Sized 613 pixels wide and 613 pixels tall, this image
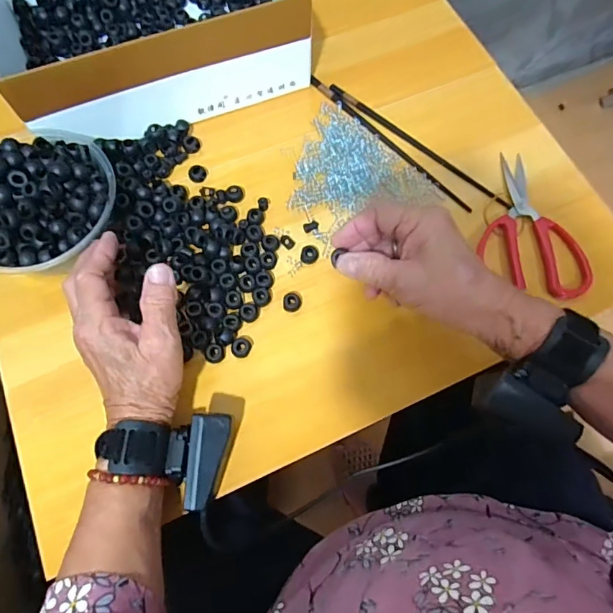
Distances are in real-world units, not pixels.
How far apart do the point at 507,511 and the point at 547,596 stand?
176mm

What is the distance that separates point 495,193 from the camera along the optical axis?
1.549ft

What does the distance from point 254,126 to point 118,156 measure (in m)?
0.148

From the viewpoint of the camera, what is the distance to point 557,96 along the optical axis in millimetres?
1174

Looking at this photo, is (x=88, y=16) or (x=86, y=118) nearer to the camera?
(x=86, y=118)

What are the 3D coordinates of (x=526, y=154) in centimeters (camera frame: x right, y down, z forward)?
(23.8, -16.4, 48.7)

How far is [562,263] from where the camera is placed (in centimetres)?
43.8

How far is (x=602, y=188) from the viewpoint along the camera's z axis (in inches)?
46.88

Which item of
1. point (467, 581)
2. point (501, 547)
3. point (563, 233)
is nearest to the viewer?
point (467, 581)

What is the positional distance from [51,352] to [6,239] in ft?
0.357

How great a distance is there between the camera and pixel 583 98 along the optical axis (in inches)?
46.18

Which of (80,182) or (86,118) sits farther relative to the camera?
(86,118)

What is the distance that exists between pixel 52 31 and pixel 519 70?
1035 millimetres

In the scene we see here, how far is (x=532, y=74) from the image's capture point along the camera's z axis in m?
1.121

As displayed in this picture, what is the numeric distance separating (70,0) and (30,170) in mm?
262

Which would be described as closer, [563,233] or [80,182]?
[80,182]

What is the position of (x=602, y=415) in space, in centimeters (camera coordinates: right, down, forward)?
(20.4, 7.5, 31.3)

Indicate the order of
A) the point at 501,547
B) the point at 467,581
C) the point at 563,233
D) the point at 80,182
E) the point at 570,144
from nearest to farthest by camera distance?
the point at 467,581
the point at 501,547
the point at 80,182
the point at 563,233
the point at 570,144

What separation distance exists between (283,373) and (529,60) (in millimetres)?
1090

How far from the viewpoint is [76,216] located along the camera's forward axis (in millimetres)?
396

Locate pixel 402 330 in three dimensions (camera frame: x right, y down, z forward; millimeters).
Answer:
(86, 22, 407)

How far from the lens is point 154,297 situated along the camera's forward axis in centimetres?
33.6

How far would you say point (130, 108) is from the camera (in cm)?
46.6
